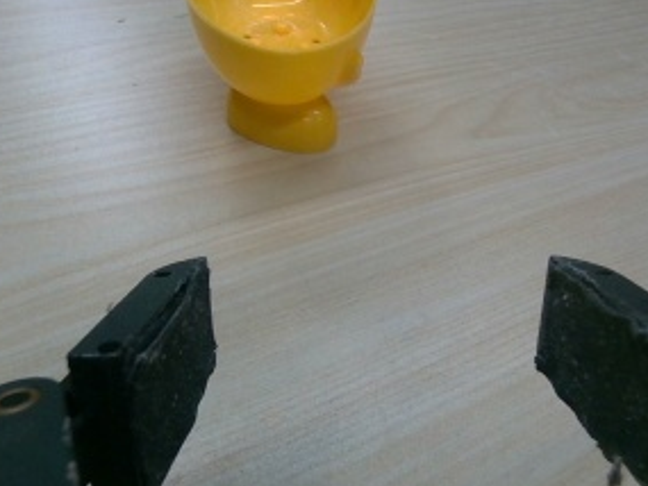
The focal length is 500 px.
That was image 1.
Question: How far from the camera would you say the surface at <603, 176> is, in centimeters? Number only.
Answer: 23.3

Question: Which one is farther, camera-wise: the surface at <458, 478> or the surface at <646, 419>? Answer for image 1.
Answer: surface at <458, 478>

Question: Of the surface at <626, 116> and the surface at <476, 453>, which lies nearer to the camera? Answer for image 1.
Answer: surface at <476, 453>

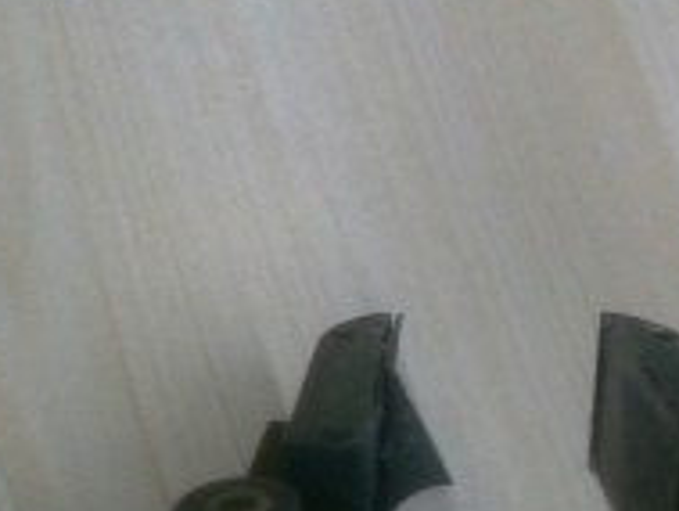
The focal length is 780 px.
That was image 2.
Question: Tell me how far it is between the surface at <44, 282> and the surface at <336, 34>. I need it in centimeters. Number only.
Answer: 6.8

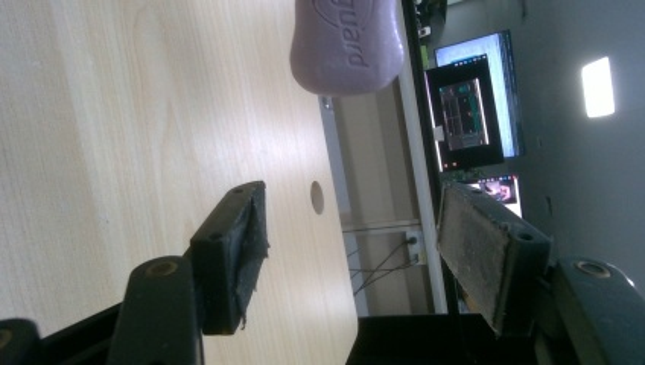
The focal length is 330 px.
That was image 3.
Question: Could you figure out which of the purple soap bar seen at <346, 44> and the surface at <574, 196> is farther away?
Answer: surface at <574, 196>

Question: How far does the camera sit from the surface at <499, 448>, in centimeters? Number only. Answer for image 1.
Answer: 13.7

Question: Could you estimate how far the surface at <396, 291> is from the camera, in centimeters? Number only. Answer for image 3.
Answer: 187.6

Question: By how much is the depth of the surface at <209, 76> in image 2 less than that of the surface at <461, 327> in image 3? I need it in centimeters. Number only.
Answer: 117.4

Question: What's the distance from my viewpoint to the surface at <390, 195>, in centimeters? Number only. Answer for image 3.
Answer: 186.6

